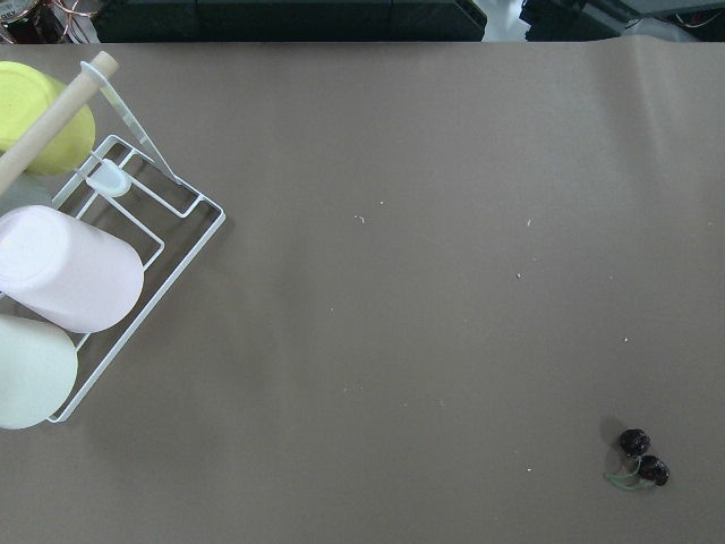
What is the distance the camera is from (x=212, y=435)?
44.9 centimetres

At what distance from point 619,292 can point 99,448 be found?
0.490 m

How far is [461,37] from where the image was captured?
0.557 meters

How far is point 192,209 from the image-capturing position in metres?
0.485

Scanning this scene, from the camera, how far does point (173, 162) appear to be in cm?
50.1

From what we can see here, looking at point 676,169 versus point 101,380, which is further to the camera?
point 676,169

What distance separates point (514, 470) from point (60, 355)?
0.374 m

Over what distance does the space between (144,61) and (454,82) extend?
0.313 meters

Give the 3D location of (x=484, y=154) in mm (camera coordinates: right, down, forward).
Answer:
(122, -121, 530)

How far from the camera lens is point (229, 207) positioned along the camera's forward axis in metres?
0.496

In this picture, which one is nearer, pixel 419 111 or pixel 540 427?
pixel 540 427

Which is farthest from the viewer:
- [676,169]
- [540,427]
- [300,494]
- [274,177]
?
[676,169]

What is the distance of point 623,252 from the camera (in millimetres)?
519

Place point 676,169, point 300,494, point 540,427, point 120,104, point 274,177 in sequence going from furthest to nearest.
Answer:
point 676,169
point 274,177
point 540,427
point 300,494
point 120,104

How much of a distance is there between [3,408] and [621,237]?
53.2cm

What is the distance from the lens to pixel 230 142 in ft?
1.675

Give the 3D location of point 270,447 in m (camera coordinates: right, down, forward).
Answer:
(-0.079, 0.147, 0.451)

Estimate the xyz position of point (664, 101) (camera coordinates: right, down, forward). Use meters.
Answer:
(0.323, -0.186, 0.562)

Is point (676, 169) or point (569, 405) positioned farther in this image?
point (676, 169)

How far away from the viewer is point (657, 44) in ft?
1.896

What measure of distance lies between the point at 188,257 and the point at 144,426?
15.0 cm

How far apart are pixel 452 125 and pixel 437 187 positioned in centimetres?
7.0

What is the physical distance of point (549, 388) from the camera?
483 millimetres
